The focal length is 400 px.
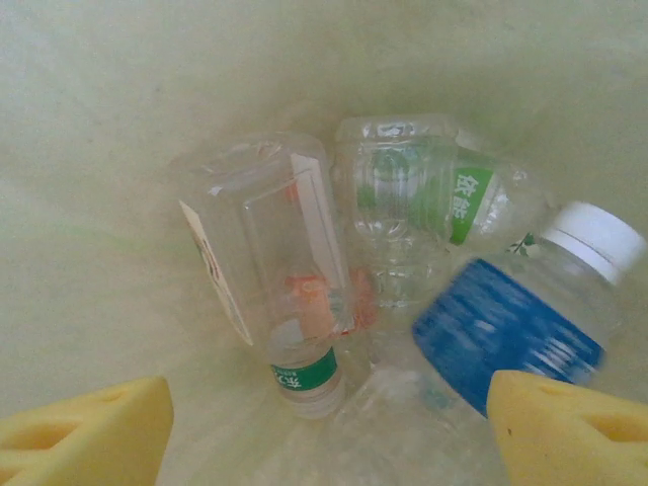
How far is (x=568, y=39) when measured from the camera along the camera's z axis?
0.185m

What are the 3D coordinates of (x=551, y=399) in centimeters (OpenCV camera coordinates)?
(4.3, 2.9, 7.4)

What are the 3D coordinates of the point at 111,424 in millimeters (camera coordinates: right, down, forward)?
(-38, 32, 70)

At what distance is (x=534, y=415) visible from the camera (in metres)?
0.075

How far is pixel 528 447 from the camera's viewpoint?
3.03 inches

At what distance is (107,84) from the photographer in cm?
15.6

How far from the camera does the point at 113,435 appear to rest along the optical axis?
70mm

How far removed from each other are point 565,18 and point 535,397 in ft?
0.589

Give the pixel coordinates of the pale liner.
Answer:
(111, 152)

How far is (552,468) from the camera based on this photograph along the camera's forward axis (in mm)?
69

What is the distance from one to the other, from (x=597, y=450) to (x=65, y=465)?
79mm

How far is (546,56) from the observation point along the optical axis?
0.195 m

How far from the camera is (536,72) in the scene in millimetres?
203
